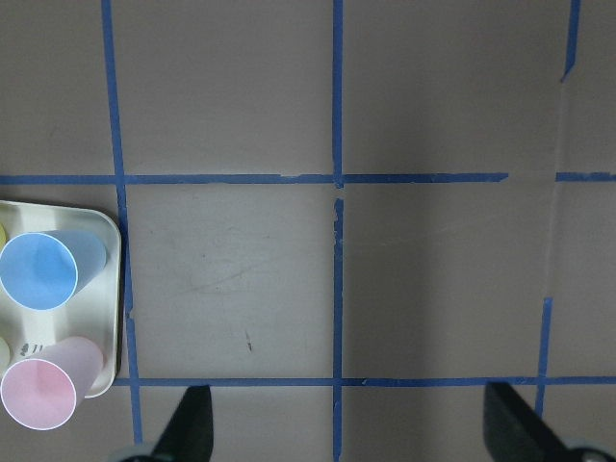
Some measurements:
In this image, the depth of point x=440, y=154 is roughly 48.3 cm.
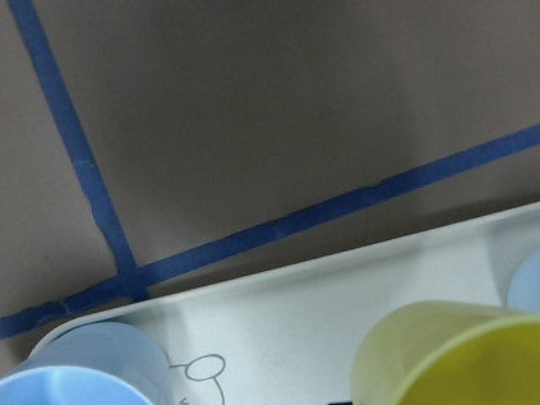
In this image, the depth of point x=310, y=295 is roughly 27.7 cm.
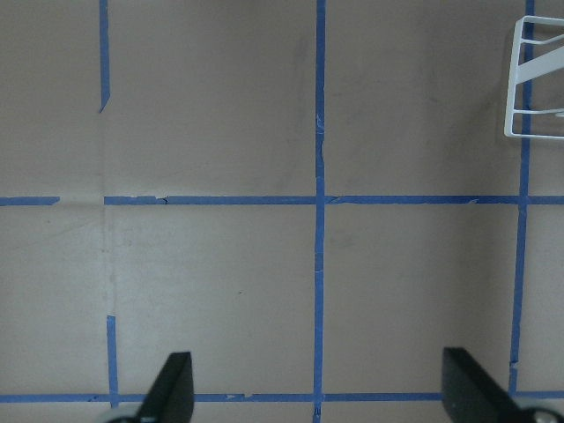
In this image, the depth of point x=545, y=282 is roughly 48.7 cm.
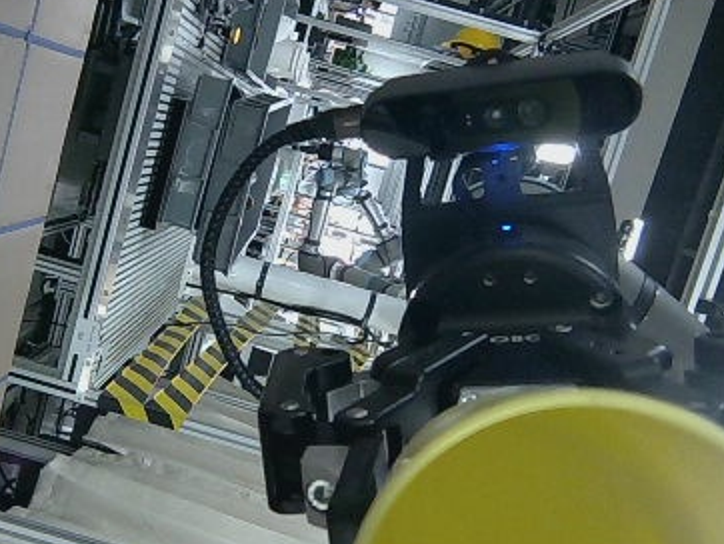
In this image, the depth of point x=7, y=527 is roughly 143.5 cm.
